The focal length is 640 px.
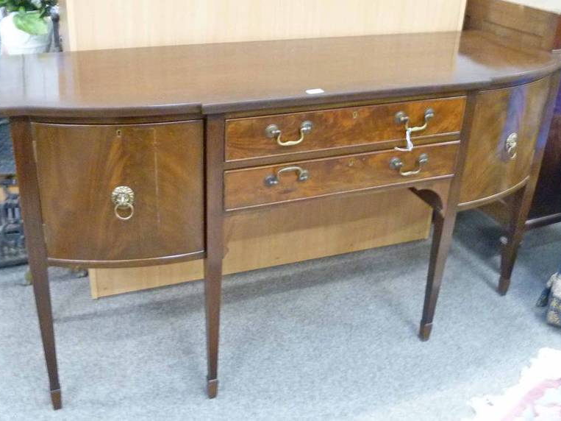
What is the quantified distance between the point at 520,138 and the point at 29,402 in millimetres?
1409

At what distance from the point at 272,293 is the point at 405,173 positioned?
0.67m

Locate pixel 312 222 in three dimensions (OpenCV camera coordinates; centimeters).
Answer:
(10, 4, 207)

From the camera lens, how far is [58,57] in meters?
1.50

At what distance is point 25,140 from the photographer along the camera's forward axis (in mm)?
1212

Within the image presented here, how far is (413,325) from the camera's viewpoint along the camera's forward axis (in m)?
1.90

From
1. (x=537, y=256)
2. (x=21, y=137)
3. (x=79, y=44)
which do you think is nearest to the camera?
(x=21, y=137)

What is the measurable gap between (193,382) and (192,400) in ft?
0.20

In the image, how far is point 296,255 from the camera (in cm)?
213

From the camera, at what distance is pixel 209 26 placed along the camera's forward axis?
169 cm

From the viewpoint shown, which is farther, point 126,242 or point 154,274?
point 154,274

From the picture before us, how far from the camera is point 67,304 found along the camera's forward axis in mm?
1891

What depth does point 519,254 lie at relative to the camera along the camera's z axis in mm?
2286

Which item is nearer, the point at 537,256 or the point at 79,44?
the point at 79,44

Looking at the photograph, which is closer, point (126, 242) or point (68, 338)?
point (126, 242)

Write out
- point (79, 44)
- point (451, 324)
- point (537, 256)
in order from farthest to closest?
point (537, 256) > point (451, 324) > point (79, 44)

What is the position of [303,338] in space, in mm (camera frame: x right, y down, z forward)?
(64, 363, 1823)

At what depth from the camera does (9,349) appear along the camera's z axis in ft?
5.61

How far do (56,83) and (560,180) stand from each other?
61.4 inches

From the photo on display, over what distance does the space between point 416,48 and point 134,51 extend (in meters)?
0.75

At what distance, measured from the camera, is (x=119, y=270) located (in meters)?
1.90

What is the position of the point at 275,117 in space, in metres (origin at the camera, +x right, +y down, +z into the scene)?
(-0.01, -0.19, 1.34)

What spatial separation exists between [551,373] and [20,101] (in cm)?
146
